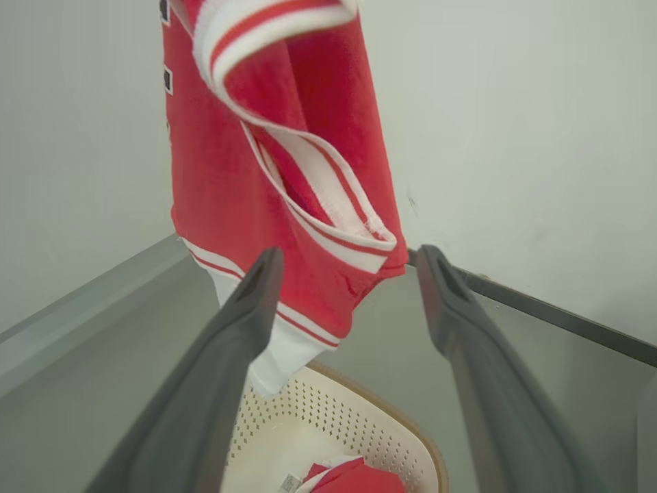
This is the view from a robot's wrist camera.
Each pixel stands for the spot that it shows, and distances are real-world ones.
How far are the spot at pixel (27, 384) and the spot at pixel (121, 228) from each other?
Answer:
Roughly 329 mm
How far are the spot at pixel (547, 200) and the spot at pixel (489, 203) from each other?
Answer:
Roughly 100 mm
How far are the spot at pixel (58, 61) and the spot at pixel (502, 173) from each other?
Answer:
Roughly 762 mm
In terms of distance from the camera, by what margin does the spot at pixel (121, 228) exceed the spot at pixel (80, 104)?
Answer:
Roughly 135 mm
